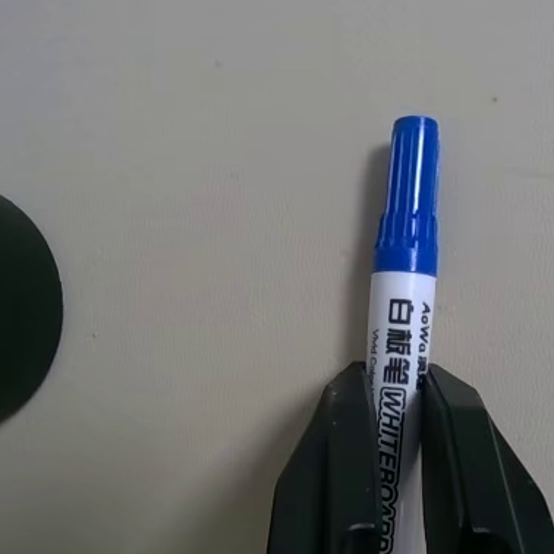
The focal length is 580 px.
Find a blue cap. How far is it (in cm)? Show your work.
Position in the image: (405, 248)
Opposite edges: (405, 271), (416, 116)
Span in pixels = sqrt((416 - 405)**2 + (271 - 116)**2) = 155 px
True span ~ 3.0 cm
Distance from the camera = focal length * true span / span in pixels = 580 * 3.0 / 155 = 11.2 cm
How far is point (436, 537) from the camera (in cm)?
9.4
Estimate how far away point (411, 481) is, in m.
0.12
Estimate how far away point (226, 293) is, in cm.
13.4
